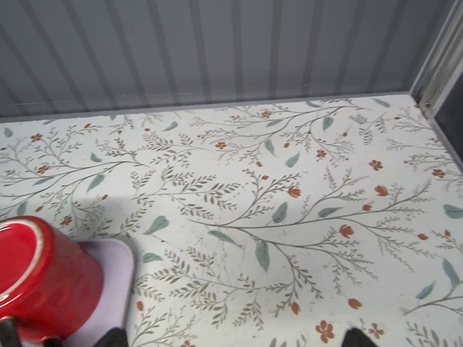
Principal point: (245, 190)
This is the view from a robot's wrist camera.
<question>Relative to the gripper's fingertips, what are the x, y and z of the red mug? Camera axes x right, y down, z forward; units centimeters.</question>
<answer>(-15.9, 1.4, 10.7)</answer>
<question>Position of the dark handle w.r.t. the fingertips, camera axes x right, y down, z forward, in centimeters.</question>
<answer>(-16.6, 4.8, 10.1)</answer>
